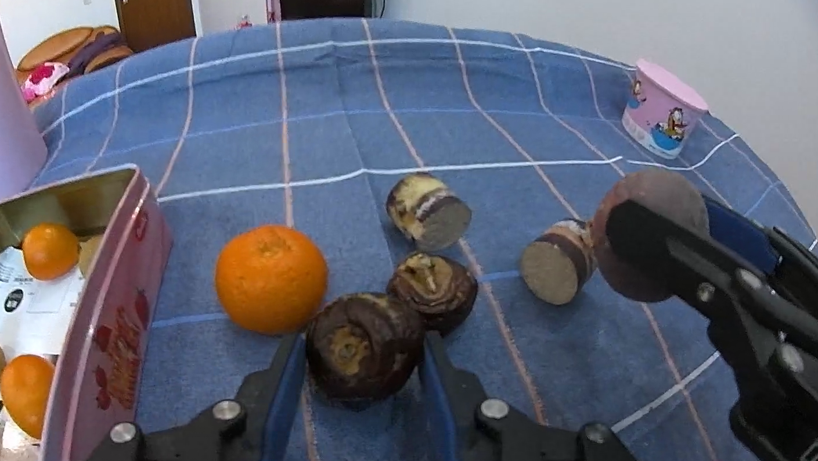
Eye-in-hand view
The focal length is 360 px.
Query: will need to grip the orange near 271,272, how wide is it
Use centimetres.
Result: 4.4
Query: will need to grip the large dark purple fruit near 365,343, how wide is it
Use centimetres.
Result: 4.0
Query: Work out how far the orange near 271,272 is from the large dark purple fruit near 365,343. Use centimetres.
Result: 4.4
